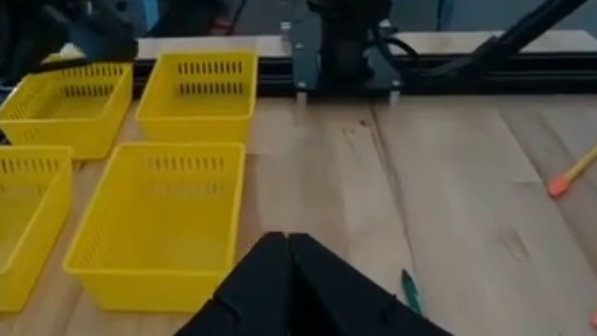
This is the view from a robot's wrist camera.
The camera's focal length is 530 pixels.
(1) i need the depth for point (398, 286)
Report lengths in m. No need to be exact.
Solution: 0.41 meters
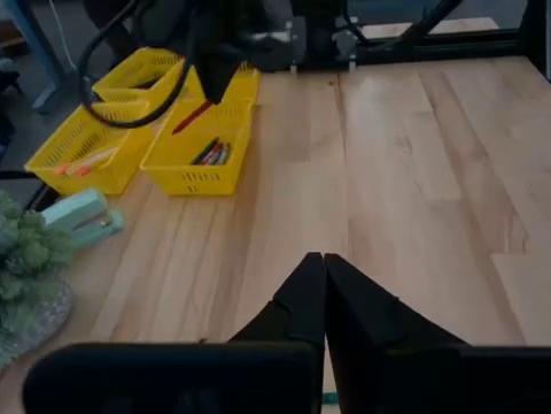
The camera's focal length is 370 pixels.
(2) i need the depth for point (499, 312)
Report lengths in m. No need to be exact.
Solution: 0.32 meters
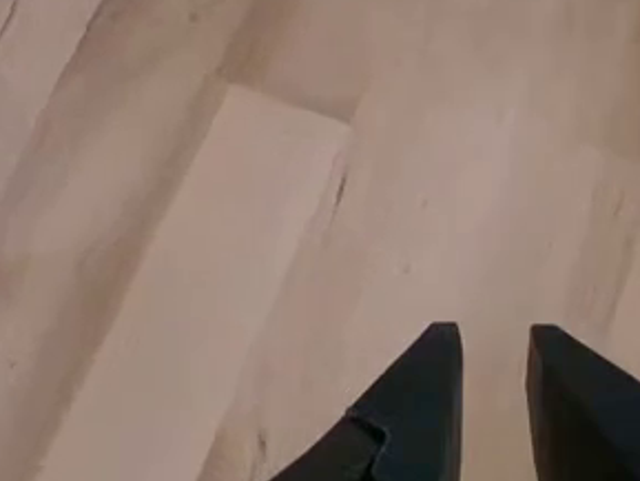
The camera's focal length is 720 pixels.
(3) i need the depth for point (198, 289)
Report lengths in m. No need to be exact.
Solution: 0.21 meters
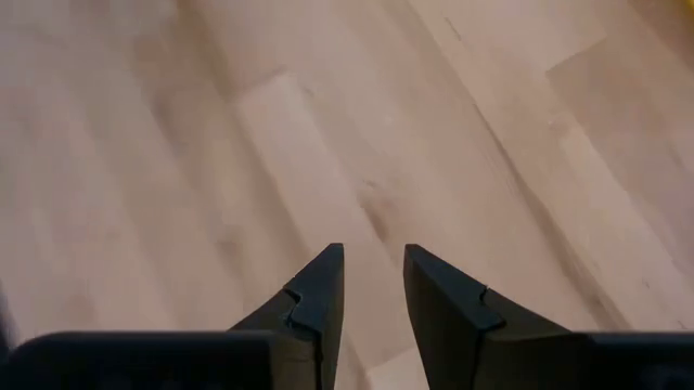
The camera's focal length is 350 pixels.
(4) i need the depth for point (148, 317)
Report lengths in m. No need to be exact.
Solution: 0.22 meters
